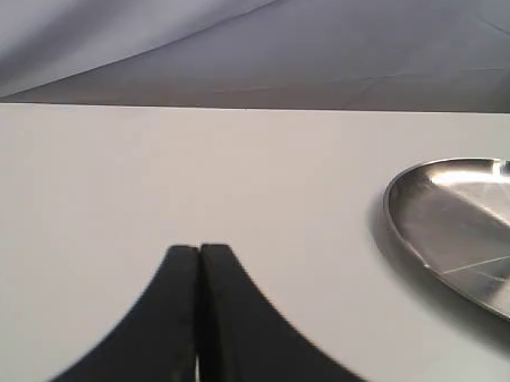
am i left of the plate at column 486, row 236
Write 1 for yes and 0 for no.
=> 1
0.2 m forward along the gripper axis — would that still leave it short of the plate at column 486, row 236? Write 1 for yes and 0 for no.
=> 1
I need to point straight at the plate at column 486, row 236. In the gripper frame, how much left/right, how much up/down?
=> 0.239 m right / 0.150 m down
